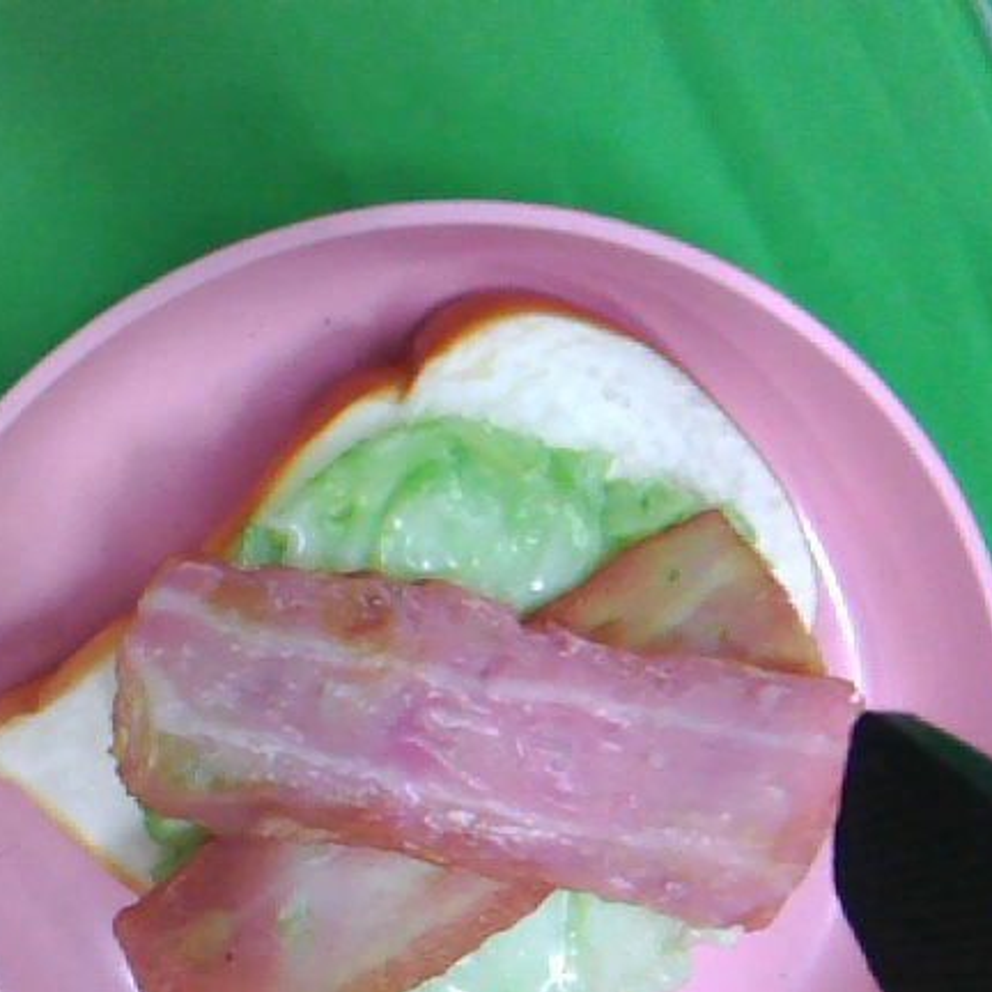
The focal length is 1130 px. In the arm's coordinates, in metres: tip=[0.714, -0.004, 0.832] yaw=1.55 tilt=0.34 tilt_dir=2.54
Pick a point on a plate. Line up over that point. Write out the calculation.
Plate: at (129, 437)
Where the gripper would land: (298, 665)
Error right in the picture ~ -0.027 m
Error up in the picture ~ 0.035 m
Picture right, in the arm's axes = (cos(yaw), sin(yaw)) = (cos(1.55), sin(1.55)) = (0.021, 1.000)
Picture up, in the arm's axes = (-sin(yaw), cos(yaw)) = (-1.000, 0.021)
Move = error right * picture right + error up * picture up = -0.027 * (0.021, 1.000) + 0.035 * (-1.000, 0.021) = (-0.036, -0.026) m
Goal = tip + move = (0.714, -0.004) + (-0.036, -0.026) = (0.678, -0.030) m
Length of the move = sqrt((-0.036)**2 + (-0.026)**2) = 0.044 m
Lined up to begin with (within 0.02 m)? 0.044 >= 0.02, so no
